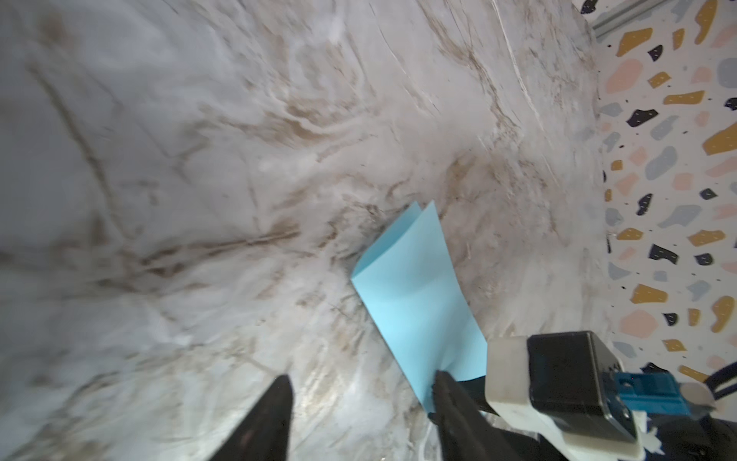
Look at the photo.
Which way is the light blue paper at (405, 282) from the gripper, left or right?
right
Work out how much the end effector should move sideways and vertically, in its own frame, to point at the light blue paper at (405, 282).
right: 36 mm, down: 32 mm
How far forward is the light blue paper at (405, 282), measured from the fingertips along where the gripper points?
approximately 111 mm
